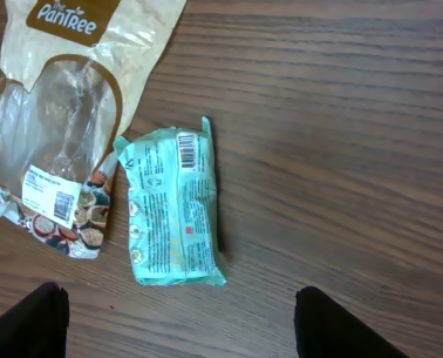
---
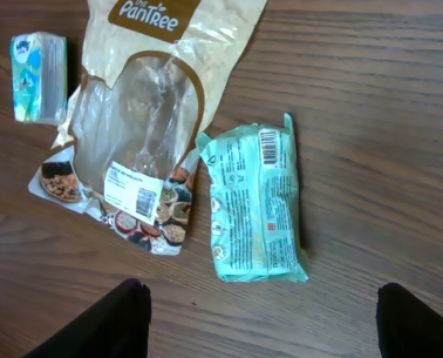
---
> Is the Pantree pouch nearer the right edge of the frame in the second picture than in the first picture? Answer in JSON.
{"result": "yes"}
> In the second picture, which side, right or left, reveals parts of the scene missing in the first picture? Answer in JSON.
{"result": "left"}
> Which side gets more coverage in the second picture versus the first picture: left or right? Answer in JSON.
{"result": "left"}
